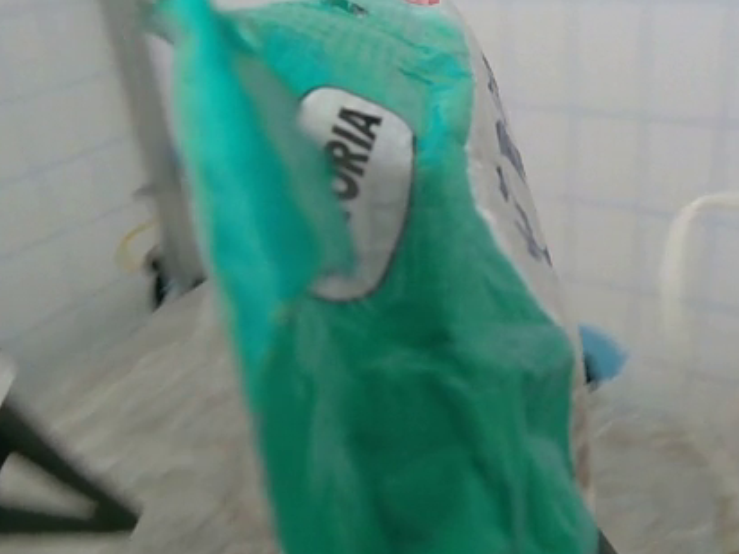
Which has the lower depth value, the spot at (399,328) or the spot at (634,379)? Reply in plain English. The spot at (399,328) is the nearer one.
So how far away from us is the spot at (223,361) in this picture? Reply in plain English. Around 808mm.
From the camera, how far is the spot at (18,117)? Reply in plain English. About 804mm from the camera.
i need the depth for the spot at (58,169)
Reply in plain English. Around 853mm.
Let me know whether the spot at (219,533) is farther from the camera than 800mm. No
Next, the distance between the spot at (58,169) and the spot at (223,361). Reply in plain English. My estimate is 300mm.
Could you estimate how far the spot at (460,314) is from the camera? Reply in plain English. Looks like 70mm.
